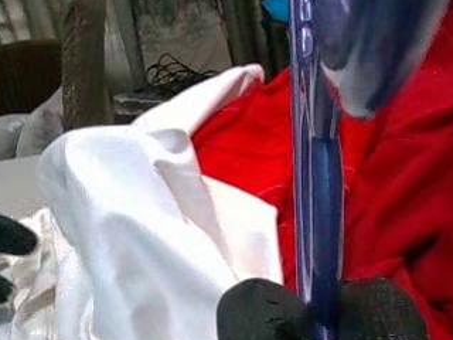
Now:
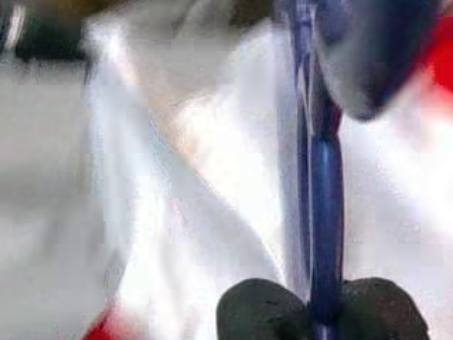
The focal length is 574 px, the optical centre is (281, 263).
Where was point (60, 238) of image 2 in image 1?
out of view
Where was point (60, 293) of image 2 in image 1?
out of view
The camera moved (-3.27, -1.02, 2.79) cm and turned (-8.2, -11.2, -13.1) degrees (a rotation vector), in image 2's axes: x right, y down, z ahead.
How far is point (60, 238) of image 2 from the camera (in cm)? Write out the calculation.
In image 1: out of view, so can't triangulate
Estimated depth ≈ 38.9 cm
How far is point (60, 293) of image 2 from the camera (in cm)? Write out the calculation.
In image 1: out of view, so can't triangulate
Estimated depth ≈ 33.5 cm
